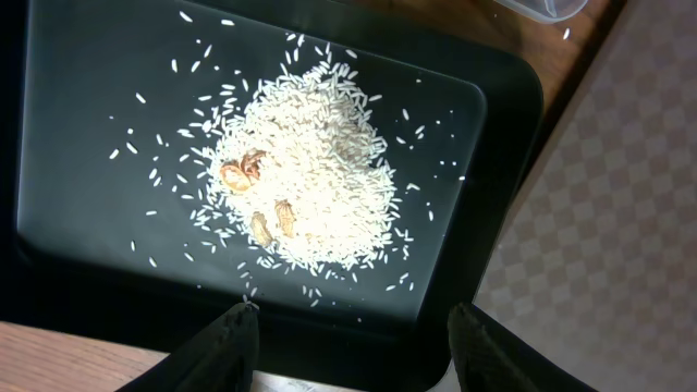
Could you estimate how far the spot at 107,225 is from the camera?

Approximately 8.1 inches.

Give me the depth of the spot at 612,115.

Approximately 8.0 inches.

Please tell me the depth of the spot at 48,256 as seen from the camera.

Approximately 8.2 inches.

What depth does the camera see the spot at 23,201 at?

Approximately 7.9 inches.

